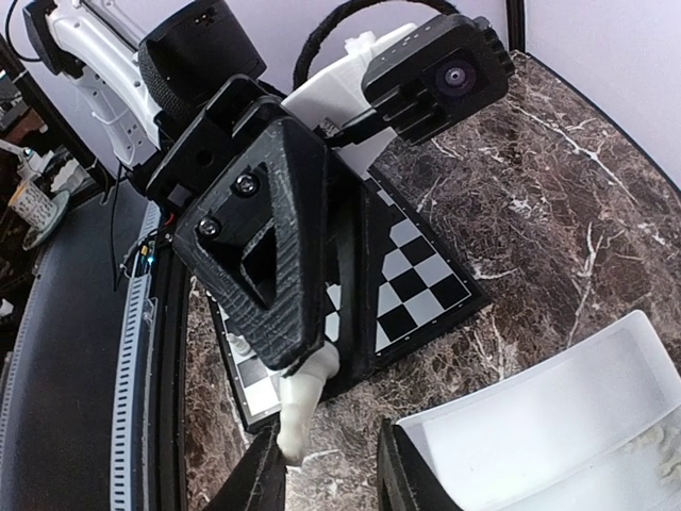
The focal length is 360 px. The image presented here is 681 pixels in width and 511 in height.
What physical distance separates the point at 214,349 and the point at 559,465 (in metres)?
0.396

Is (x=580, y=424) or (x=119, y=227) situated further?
(x=119, y=227)

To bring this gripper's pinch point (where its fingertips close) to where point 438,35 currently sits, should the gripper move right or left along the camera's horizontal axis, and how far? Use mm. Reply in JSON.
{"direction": "right", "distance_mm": 36}

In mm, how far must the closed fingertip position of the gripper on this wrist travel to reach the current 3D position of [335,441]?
261

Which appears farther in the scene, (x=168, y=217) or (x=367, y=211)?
(x=168, y=217)

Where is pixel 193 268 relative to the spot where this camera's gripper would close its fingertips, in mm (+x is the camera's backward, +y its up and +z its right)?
(-26, 48, -48)

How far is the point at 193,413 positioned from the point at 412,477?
386 millimetres

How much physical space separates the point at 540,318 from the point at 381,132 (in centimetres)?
28.3

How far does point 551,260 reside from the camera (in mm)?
358

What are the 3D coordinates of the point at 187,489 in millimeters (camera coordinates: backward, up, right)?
(-325, -257, -158)

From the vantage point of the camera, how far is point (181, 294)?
0.492 meters

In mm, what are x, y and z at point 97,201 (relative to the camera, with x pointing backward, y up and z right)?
(-762, 133, -572)

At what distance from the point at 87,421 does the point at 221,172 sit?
0.498 meters

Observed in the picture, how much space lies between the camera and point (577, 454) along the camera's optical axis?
24.0cm

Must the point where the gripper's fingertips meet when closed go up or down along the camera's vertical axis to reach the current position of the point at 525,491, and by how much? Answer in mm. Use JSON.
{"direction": "down", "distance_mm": 152}

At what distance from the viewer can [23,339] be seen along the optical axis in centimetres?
56.1

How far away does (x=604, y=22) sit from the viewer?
0.380 m

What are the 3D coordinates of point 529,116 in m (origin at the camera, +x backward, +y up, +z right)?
(-0.498, 0.224, 0.319)

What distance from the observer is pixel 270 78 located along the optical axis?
2.194 feet

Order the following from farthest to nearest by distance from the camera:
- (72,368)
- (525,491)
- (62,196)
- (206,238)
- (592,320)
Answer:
(62,196), (72,368), (592,320), (525,491), (206,238)

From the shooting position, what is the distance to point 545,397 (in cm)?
28.1

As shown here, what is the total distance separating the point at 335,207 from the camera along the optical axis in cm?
13.8

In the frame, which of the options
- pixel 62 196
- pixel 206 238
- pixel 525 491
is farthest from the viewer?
pixel 62 196

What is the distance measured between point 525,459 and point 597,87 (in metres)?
0.595

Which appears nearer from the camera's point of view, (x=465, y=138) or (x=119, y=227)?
(x=465, y=138)

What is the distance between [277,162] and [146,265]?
0.530 meters

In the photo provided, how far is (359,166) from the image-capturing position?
0.167m
